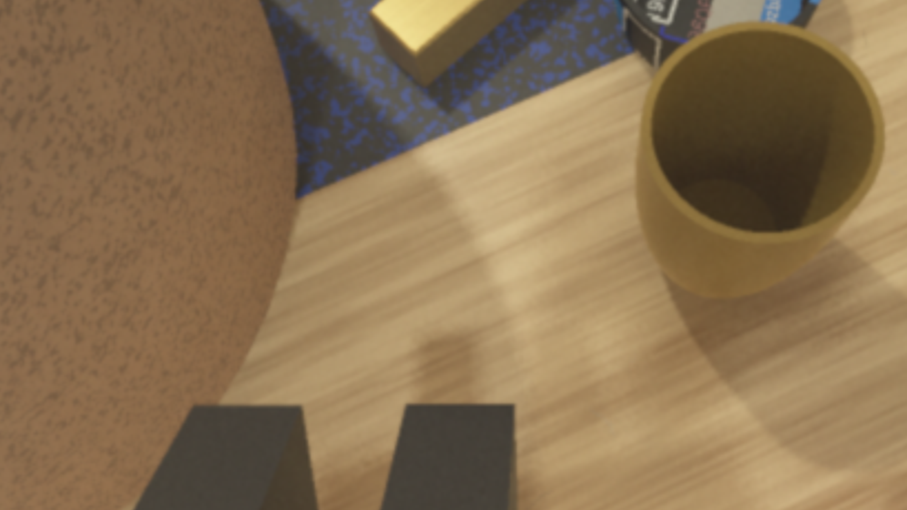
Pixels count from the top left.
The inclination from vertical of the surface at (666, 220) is 1 degree.
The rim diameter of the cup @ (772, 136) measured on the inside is 4.2cm.
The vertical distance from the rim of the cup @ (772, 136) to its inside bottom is 5.8cm.
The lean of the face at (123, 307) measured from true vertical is 4 degrees.
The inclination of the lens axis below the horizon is 70 degrees.
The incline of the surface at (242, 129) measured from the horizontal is 86 degrees.
